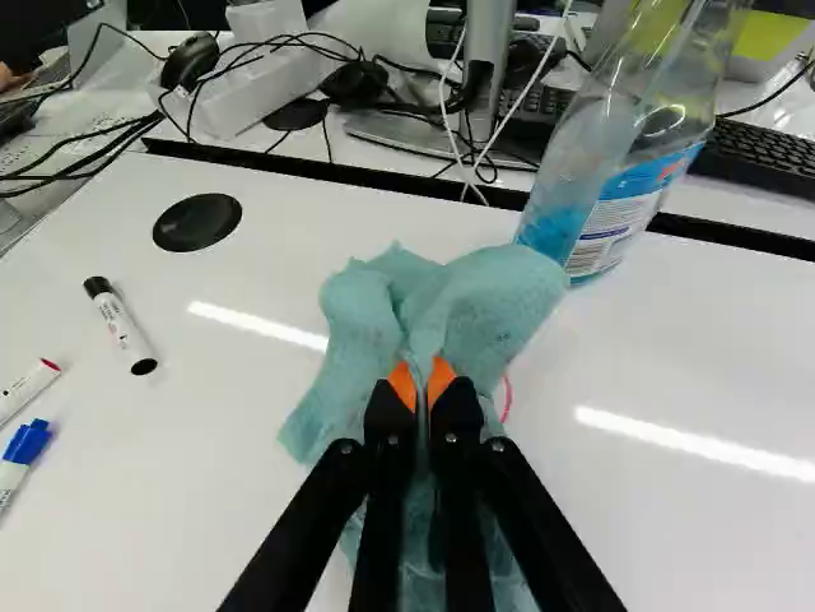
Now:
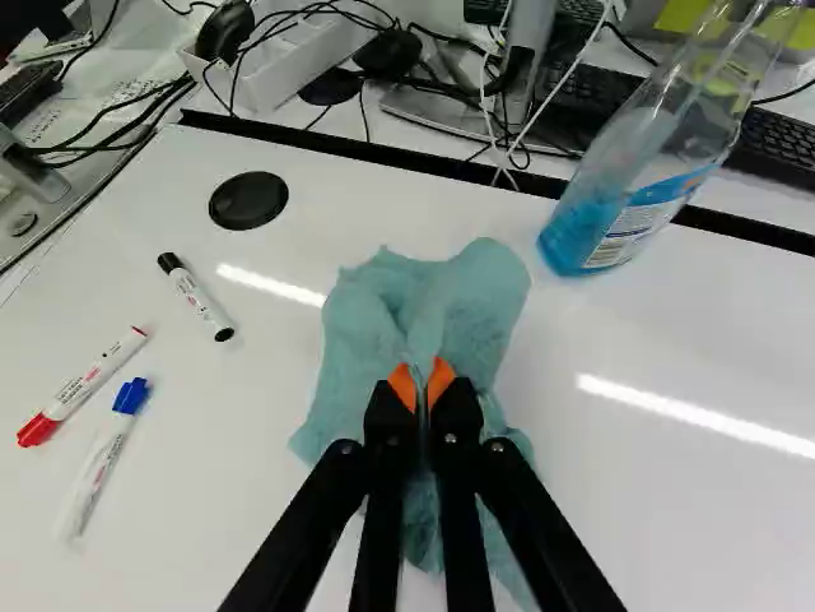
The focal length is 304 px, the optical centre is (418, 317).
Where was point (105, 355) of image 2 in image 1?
[6, 392]
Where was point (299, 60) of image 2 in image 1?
[263, 88]
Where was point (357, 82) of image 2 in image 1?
[323, 109]
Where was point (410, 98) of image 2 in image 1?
[375, 122]
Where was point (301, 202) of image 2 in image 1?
[254, 222]
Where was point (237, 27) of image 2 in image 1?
[202, 59]
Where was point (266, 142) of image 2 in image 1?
[221, 165]
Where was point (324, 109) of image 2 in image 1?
[285, 133]
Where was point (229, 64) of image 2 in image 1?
[189, 91]
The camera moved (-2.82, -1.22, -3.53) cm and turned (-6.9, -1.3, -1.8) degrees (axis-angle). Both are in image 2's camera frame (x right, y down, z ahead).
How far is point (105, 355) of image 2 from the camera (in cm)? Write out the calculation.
Match in image 1: (6, 392)
Lens distortion: too large to triangulate
Depth: about 25.0 cm
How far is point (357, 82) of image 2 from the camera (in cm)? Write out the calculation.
Match in image 1: (323, 109)
Lens distortion: small
Corrected for the turn = (323, 109) rotated by (6.9, 1.3, 1.8) degrees = (329, 49)
Shift in y = 49 - 82 = -33 px
Pixels from centre = 49 - 317 = -268 px
Depth = (focal length * move down - pixels from centre * move ahead) / shift = (304 * (-1.22) - (-268) * (-3.53)) / (-33) = (-370.88 - 946.04) / (-33) = -1316.92 / (-33) = 39.9 cm
